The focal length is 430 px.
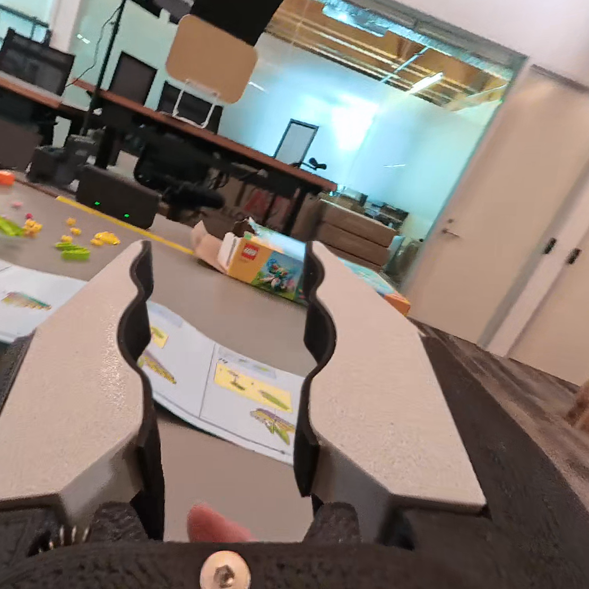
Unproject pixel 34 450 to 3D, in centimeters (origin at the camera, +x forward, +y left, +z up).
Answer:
(6.4, 4.3, -2.5)

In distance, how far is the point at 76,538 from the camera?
63 mm

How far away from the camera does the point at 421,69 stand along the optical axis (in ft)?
12.832

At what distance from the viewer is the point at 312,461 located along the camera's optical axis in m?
0.075

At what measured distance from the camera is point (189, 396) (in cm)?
28.2

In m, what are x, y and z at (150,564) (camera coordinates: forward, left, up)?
(0.050, 0.018, -0.032)

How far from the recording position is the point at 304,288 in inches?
5.05

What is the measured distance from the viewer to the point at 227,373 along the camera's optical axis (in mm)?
341

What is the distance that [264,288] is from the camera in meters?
0.615

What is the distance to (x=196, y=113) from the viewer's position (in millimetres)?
2720

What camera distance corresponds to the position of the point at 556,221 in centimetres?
427.4

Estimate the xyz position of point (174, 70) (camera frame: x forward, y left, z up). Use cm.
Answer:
(163.7, 50.2, 90.7)
